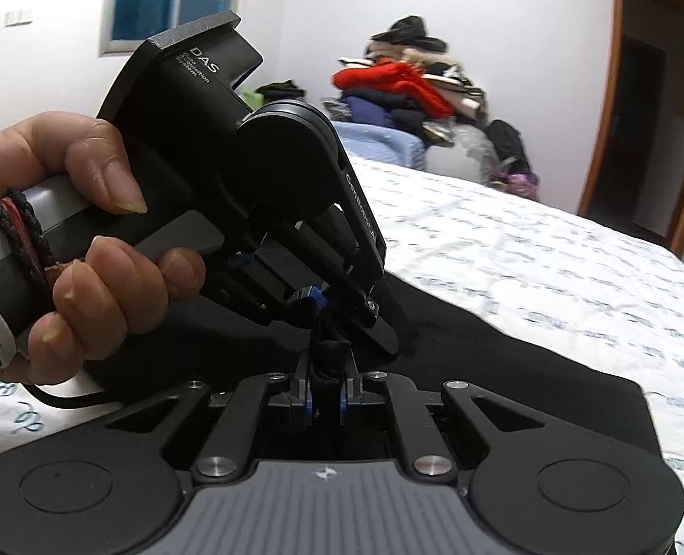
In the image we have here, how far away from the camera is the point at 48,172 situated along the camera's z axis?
11.5 cm

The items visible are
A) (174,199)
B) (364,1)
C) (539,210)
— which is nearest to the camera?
(174,199)

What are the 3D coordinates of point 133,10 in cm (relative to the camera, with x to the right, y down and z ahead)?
(-132.2, -172.6, 162.1)

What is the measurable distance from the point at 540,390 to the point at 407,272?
16.1 centimetres

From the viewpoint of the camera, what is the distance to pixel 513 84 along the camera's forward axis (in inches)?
77.10

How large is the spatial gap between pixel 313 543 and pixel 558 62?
259.5cm

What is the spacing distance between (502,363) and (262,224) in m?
0.160

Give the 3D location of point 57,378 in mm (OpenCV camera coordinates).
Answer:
(-104, 38, 102)

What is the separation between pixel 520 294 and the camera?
310 millimetres

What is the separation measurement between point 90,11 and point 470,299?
2.505 m

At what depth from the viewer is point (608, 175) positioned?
2.281 m

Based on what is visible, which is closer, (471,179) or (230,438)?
(230,438)

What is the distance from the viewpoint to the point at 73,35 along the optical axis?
1.361 metres

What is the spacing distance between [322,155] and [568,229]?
0.515 m

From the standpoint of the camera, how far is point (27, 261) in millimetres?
95

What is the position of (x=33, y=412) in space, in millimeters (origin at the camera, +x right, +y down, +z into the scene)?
(-159, 71, 132)

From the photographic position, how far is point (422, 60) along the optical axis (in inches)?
72.34

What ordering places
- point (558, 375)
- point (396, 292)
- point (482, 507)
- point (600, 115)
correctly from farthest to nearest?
point (600, 115)
point (396, 292)
point (558, 375)
point (482, 507)

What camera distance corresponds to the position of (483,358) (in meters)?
0.209

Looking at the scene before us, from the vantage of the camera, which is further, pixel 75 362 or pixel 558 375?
pixel 558 375

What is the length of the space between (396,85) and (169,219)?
1890mm

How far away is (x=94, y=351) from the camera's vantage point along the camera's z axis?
112 mm
